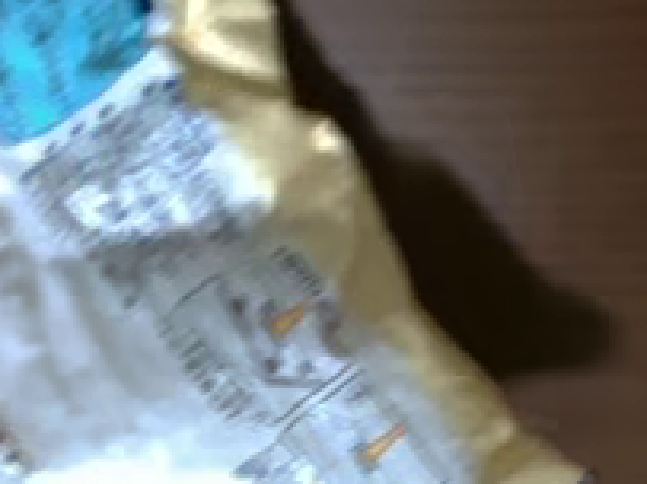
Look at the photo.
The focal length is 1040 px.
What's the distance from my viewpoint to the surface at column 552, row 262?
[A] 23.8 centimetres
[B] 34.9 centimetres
A
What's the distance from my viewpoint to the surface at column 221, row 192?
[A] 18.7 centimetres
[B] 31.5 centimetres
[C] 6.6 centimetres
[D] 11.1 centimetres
A
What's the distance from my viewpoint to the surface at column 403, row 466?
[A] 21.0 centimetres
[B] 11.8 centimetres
A
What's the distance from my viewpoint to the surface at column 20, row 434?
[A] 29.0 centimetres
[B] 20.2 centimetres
B
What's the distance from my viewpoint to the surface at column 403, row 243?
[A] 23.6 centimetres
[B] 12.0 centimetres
A
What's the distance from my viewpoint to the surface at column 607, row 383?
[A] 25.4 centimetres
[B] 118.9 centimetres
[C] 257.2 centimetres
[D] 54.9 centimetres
A
